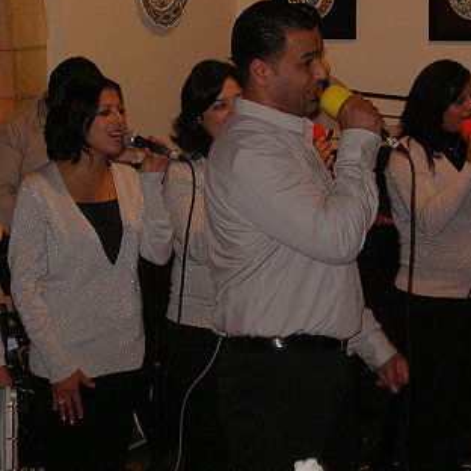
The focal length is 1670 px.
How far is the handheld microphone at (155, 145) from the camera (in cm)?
485.0
